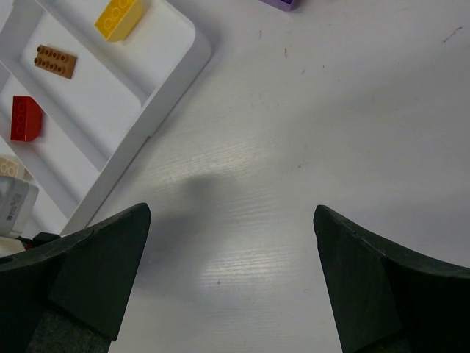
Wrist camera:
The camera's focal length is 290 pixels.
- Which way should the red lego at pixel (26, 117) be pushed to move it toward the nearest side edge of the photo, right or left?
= left
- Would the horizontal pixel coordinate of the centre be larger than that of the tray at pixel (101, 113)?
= yes
